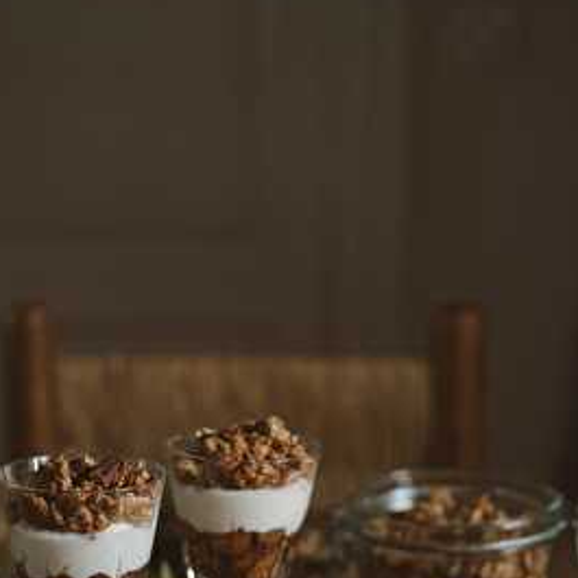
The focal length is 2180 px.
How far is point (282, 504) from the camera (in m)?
1.001
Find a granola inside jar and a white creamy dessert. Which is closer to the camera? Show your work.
Granola inside jar: at (452, 555), depth ≈ 106.9 cm
White creamy dessert: at (81, 550), depth ≈ 92.9 cm
Depths: 92.9 < 106.9
Closer: white creamy dessert
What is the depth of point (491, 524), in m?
1.084
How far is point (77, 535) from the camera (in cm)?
92.5
